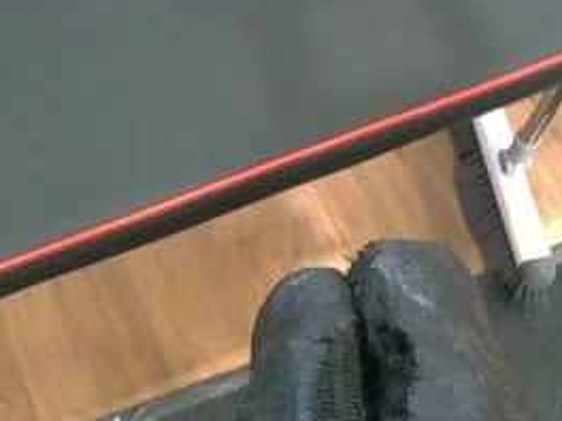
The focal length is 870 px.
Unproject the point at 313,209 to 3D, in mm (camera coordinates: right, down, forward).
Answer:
(35, -2, 857)

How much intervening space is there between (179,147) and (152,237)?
0.146 feet

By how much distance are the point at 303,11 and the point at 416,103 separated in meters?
0.07

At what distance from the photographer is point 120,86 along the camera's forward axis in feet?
1.32

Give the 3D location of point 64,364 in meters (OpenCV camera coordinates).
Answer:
(-0.189, 0.135, 0.778)

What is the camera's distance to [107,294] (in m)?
0.80

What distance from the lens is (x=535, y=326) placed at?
2.787 ft

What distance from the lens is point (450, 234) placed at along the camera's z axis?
2.882 feet

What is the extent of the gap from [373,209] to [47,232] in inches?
20.68

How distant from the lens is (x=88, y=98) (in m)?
0.40

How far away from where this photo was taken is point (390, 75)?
429 mm

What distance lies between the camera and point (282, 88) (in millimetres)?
416

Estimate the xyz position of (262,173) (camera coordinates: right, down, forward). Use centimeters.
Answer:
(-0.8, -1.8, 40.7)

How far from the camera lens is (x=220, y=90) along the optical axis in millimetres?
410

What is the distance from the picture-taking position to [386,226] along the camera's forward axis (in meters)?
0.86

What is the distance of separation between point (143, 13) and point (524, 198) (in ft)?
1.86

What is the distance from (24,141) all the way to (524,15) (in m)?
0.27
